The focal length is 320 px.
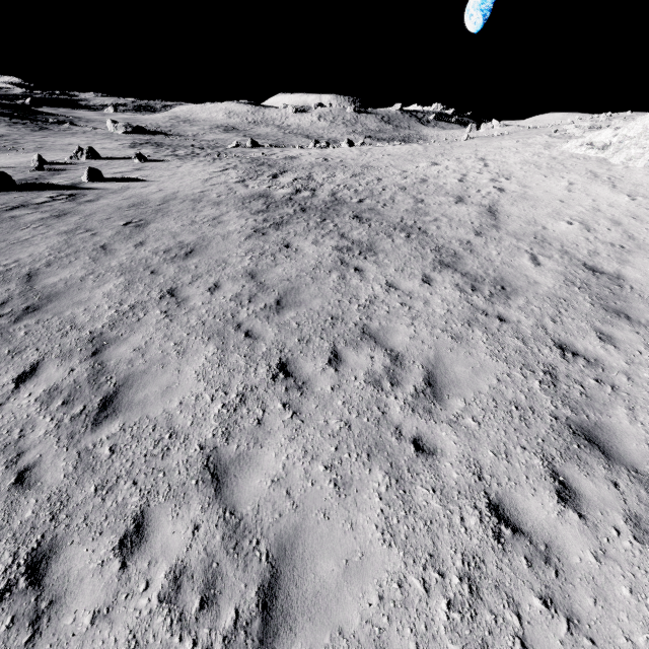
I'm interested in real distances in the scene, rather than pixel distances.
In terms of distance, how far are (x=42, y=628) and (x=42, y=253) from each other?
33.1 ft

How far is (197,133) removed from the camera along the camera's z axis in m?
75.5

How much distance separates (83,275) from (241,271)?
4234 mm

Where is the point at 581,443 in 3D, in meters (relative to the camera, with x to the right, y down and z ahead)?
(4.06, 1.88, 5.12)

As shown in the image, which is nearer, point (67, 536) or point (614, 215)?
point (67, 536)

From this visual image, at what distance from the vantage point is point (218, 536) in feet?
13.6

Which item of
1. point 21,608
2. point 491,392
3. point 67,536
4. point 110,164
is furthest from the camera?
point 110,164

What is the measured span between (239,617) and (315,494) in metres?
1.52

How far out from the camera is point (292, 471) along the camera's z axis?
478 cm

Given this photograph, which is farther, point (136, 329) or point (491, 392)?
point (136, 329)

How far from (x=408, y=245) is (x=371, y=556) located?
9.20m

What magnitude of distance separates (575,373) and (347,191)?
14.2 metres

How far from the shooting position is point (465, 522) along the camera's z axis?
426 cm

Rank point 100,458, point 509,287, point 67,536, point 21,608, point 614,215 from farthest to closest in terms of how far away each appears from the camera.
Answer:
point 614,215
point 509,287
point 100,458
point 67,536
point 21,608

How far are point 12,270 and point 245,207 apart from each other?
841 cm

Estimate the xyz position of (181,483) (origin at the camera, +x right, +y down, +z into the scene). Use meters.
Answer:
(-2.05, 2.27, 4.64)

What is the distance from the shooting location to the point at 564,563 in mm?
3914

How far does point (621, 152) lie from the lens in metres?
16.8

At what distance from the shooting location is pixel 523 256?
33.2ft

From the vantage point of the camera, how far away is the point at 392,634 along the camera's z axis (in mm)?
3447

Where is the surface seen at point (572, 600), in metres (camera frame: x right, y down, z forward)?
(2.78, 3.10, 3.64)

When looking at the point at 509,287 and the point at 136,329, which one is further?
the point at 509,287

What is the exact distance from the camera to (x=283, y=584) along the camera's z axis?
12.4 ft
